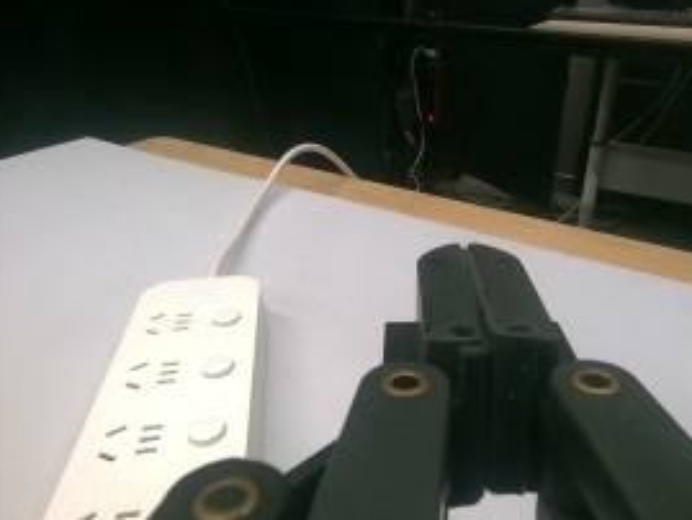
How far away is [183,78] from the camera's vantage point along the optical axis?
5.379ft

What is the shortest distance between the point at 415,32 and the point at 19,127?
843 mm

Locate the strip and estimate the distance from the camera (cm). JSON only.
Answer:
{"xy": [160, 397], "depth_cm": 26.2}

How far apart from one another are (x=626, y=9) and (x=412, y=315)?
1576 mm

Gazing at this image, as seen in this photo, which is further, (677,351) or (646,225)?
(646,225)

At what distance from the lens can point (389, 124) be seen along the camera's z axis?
2.093 metres

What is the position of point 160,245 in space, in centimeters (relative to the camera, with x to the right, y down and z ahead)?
(-14.6, -1.1, 46.3)

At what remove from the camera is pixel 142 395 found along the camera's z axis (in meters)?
0.263

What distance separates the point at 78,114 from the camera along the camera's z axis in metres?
1.353

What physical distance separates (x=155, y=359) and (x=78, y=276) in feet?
0.559

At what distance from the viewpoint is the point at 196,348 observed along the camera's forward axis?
0.959 feet

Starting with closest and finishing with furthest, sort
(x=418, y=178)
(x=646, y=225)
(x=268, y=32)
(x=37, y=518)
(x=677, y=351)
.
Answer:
(x=37, y=518), (x=677, y=351), (x=268, y=32), (x=646, y=225), (x=418, y=178)

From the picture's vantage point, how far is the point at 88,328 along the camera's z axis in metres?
0.364

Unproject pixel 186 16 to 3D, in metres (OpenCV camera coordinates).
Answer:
(-0.434, -0.671, 1.582)

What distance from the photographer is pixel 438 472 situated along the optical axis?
0.185 feet

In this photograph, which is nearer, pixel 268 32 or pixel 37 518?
pixel 37 518

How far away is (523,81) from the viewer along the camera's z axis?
2.049 metres

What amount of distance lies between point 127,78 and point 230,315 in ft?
4.558
